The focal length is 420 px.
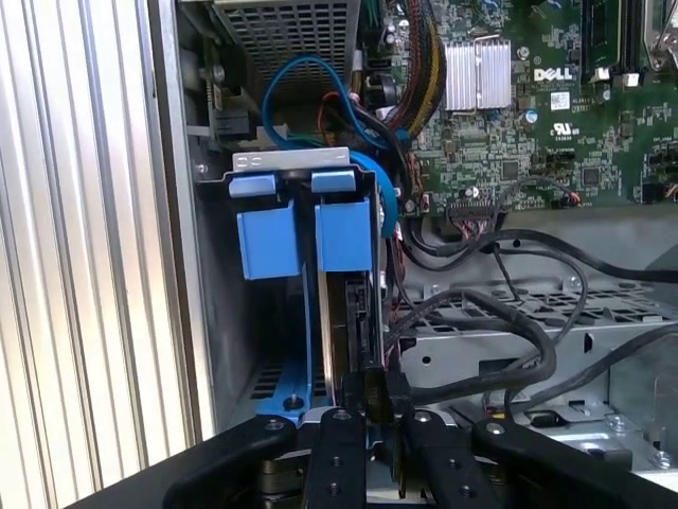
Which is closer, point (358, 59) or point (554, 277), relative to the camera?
point (358, 59)

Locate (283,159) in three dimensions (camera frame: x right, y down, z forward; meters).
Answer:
(-0.021, -0.038, 0.159)

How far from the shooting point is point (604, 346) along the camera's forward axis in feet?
0.73

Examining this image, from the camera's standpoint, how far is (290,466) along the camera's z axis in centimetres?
10.5

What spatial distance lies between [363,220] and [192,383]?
0.299 ft

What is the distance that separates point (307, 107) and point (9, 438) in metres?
0.36

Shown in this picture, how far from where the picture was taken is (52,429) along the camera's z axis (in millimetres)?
339

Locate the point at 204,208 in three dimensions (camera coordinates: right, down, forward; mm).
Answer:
(-52, -20, 162)

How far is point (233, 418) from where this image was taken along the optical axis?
19.1 cm

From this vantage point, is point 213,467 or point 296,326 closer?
point 213,467

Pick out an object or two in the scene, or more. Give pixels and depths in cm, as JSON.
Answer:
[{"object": "disk", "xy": [352, 318], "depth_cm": 17.1}, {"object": "black plug", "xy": [373, 384], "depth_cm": 14.9}]

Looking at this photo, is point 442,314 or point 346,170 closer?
point 346,170

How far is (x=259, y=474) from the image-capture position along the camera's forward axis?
4.07 inches

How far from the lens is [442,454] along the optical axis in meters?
0.09

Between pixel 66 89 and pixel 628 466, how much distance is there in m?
0.40

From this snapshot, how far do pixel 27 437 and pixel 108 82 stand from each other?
0.29 meters

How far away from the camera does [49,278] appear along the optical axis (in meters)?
0.32

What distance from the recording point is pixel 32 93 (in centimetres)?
30.0
